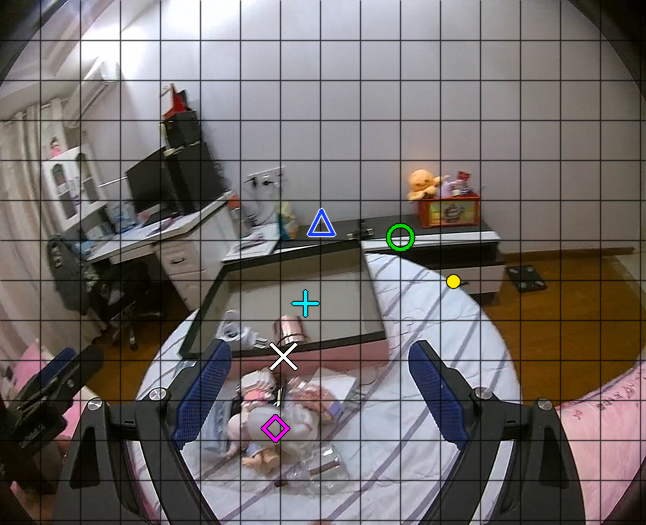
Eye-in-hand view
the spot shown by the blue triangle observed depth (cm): 151
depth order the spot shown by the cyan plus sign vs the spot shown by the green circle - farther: spot shown by the green circle
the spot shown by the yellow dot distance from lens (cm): 113
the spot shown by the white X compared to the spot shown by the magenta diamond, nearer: spot shown by the magenta diamond
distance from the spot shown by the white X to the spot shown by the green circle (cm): 102
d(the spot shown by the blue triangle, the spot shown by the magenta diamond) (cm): 139
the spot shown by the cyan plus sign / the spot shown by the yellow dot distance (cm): 101
